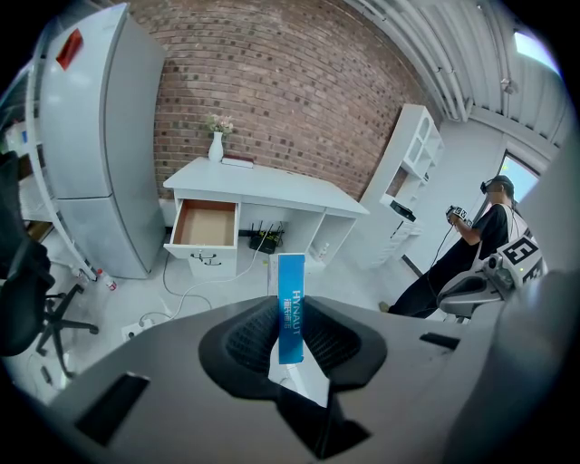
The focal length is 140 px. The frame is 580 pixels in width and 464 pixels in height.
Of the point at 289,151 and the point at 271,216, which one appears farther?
the point at 271,216

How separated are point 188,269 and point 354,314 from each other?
1311 mm

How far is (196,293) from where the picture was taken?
0.873 m

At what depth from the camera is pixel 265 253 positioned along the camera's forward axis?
1406 millimetres

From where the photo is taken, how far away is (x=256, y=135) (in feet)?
3.202

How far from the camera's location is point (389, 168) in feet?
4.361

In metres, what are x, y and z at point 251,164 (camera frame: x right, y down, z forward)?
(-0.285, -0.500, 0.948)

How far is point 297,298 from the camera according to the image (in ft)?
0.337

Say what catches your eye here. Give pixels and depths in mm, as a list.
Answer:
- box (290, 304): 103 mm

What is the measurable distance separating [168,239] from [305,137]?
1.674 m

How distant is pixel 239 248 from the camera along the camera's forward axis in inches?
53.04

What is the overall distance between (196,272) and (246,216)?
0.671 meters

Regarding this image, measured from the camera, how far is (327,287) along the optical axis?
1275mm

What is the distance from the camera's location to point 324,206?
81.2 centimetres

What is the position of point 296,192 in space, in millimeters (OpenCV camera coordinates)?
(44, -241, 833)

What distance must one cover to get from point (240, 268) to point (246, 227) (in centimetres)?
43.9

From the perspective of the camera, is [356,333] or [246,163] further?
[246,163]

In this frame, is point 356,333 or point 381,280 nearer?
point 356,333
